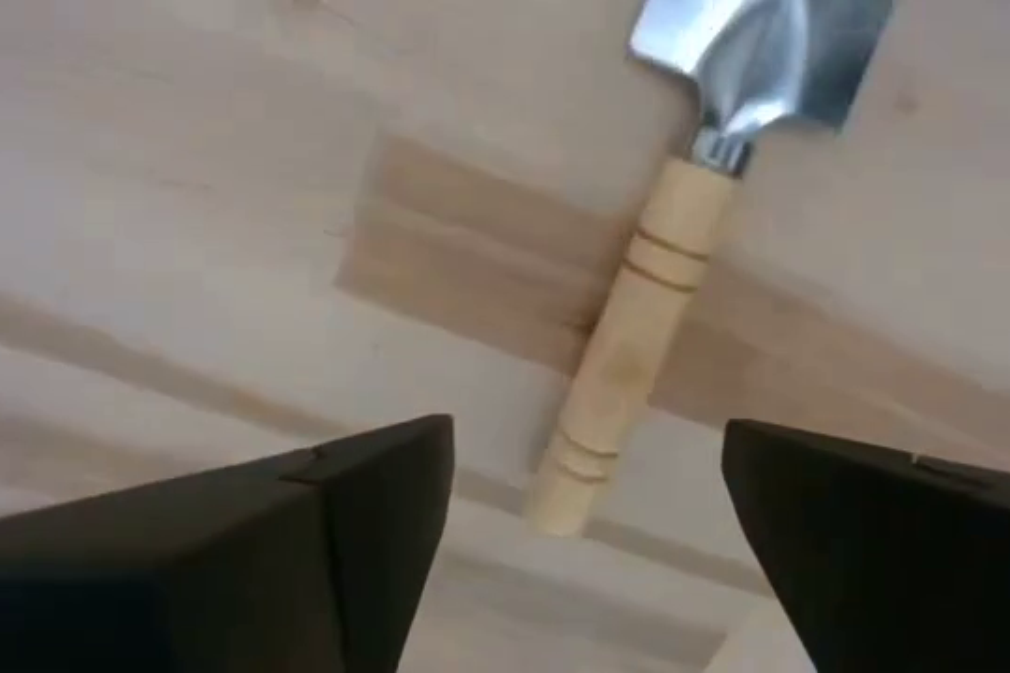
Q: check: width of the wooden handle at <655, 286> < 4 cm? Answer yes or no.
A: yes
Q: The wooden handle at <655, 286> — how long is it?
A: approx. 9.8 cm
